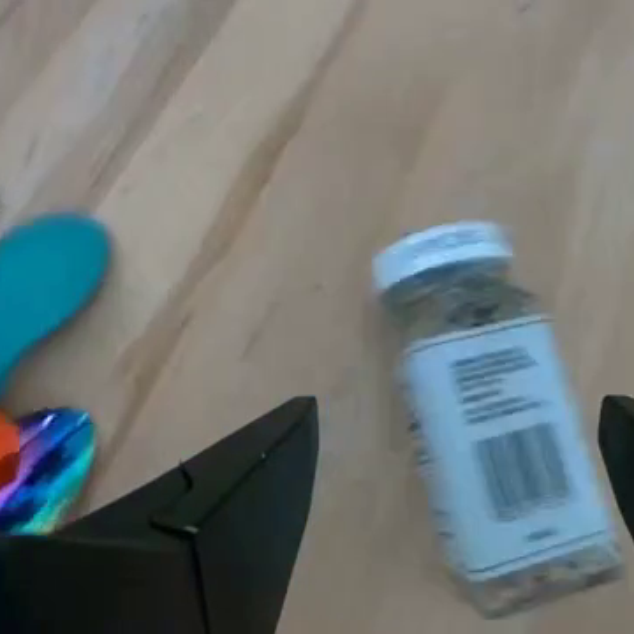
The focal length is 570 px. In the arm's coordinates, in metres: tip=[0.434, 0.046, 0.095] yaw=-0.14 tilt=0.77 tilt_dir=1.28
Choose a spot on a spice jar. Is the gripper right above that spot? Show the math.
Spice jar: at (527, 536)
Going straight down, the gripper lands at: (414, 457)
Offset right in the image: about 0.028 m
Offset up in the image: about -0.020 m
Image right, in the arm's axes = (cos(yaw), sin(yaw)) = (cos(-0.14), sin(-0.14)) = (0.990, -0.140)
Image up, in the arm's axes = (-sin(yaw), cos(yaw)) = (0.140, 0.990)
Move = offset right * image right + offset up * image up = 0.028 * (0.990, -0.140) + (-0.020) * (0.140, 0.990) = (0.025, -0.024) m
Target = tip + move = (0.434, 0.046) + (0.025, -0.024) = (0.459, 0.022) m
Distance to move = sqrt(0.025^2 + (-0.024)^2) = 0.035 m
Lined up (within 0.02 m)? 0.035 >= 0.02, so no
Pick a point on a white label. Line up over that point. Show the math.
White label: at (508, 469)
Going straight down, the gripper lands at: (414, 457)
Offset right in the image: about 0.023 m
Offset up in the image: about -0.004 m
Image right, in the arm's axes = (cos(yaw), sin(yaw)) = (cos(-0.14), sin(-0.14)) = (0.990, -0.140)
Image up, in the arm's axes = (-sin(yaw), cos(yaw)) = (0.140, 0.990)
Move = offset right * image right + offset up * image up = 0.023 * (0.990, -0.140) + (-0.004) * (0.140, 0.990) = (0.022, -0.007) m
Target = tip + move = (0.434, 0.046) + (0.022, -0.007) = (0.456, 0.039) m
Distance to move = sqrt(0.022^2 + (-0.007)^2) = 0.023 m
Already lined up (within 0.02 m)? 0.023 >= 0.02, so no
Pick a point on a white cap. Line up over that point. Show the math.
White cap: at (457, 243)
Going straight down, the gripper lands at: (414, 457)
Offset right in the image: about 0.011 m
Offset up in the image: about 0.061 m
Image right, in the arm's axes = (cos(yaw), sin(yaw)) = (cos(-0.14), sin(-0.14)) = (0.990, -0.140)
Image up, in the arm's axes = (-sin(yaw), cos(yaw)) = (0.140, 0.990)
Move = offset right * image right + offset up * image up = 0.011 * (0.990, -0.140) + 0.061 * (0.140, 0.990) = (0.019, 0.059) m
Target = tip + move = (0.434, 0.046) + (0.019, 0.059) = (0.453, 0.105) m
Distance to move = sqrt(0.019^2 + 0.059^2) = 0.062 m
Already lined up (within 0.02 m)? 0.062 >= 0.02, so no
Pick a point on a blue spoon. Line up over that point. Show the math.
Blue spoon: at (34, 282)
Going straight down, the gripper lands at: (414, 457)
Offset right in the image: about -0.119 m
Offset up in the image: about 0.054 m
Image right, in the arm's axes = (cos(yaw), sin(yaw)) = (cos(-0.14), sin(-0.14)) = (0.990, -0.140)
Image up, in the arm's axes = (-sin(yaw), cos(yaw)) = (0.140, 0.990)
Move = offset right * image right + offset up * image up = -0.119 * (0.990, -0.140) + 0.054 * (0.140, 0.990) = (-0.110, 0.070) m
Target = tip + move = (0.434, 0.046) + (-0.110, 0.070) = (0.324, 0.116) m
Distance to move = sqrt((-0.110)^2 + 0.070^2) = 0.130 m
Already lined up (within 0.02 m)? 0.130 >= 0.02, so no
